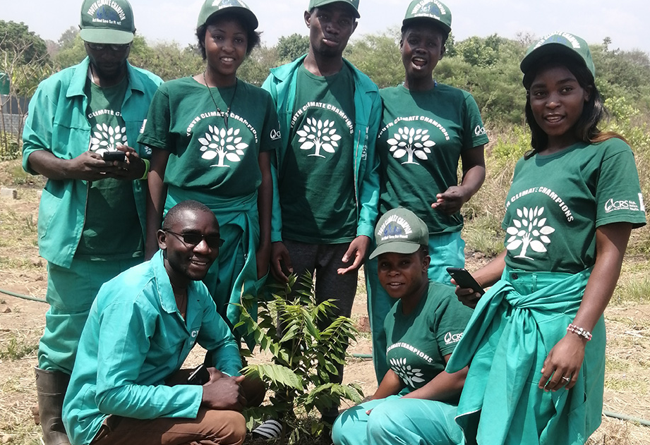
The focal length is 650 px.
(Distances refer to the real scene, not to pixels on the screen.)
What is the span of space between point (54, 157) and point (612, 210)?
2.47 metres

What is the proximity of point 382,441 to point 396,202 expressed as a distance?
46.9 inches

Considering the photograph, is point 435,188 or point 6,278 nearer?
point 435,188

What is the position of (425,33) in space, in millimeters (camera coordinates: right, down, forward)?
(491, -926, 3201)

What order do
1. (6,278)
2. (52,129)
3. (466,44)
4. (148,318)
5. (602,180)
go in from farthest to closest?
(466,44)
(6,278)
(52,129)
(148,318)
(602,180)

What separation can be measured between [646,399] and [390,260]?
88.9 inches

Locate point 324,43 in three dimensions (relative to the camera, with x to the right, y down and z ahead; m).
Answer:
(0.00, -0.88, 3.19)

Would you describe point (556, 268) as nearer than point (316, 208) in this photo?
Yes

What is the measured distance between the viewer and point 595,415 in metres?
2.45

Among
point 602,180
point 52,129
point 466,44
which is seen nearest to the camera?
point 602,180

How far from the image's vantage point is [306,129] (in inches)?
128

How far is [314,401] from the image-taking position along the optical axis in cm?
299

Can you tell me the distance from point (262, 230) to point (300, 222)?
207 millimetres

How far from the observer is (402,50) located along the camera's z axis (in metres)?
3.30

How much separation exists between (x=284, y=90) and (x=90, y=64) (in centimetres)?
98

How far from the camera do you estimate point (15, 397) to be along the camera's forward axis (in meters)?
4.04

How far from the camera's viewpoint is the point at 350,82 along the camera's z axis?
11.0 ft

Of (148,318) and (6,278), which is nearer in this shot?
(148,318)

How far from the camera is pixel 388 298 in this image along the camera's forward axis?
10.8ft

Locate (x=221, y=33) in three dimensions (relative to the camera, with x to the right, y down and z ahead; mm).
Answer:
(-474, -865, 2989)

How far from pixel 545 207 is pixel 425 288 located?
0.78 meters

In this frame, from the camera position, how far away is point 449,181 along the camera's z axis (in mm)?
3337

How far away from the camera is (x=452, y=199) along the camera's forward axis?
319 centimetres
